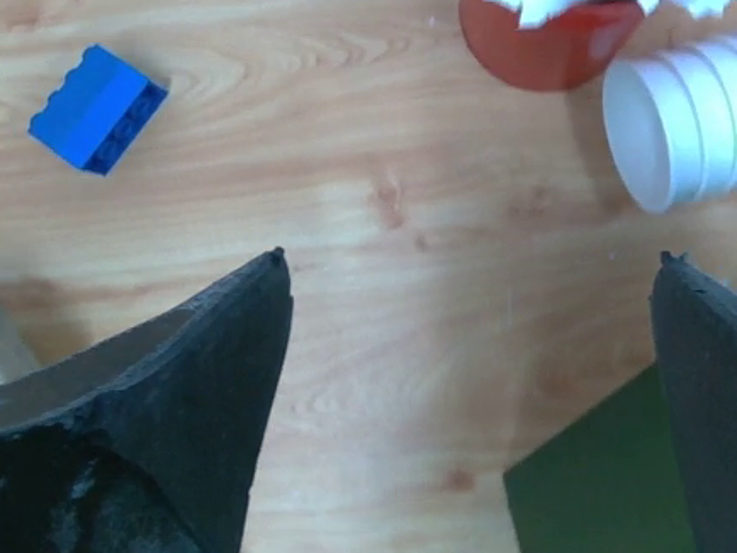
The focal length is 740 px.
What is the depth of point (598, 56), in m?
0.40
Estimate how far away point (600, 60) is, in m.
0.41
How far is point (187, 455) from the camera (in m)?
0.09
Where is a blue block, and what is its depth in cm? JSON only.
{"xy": [102, 102], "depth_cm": 41.5}
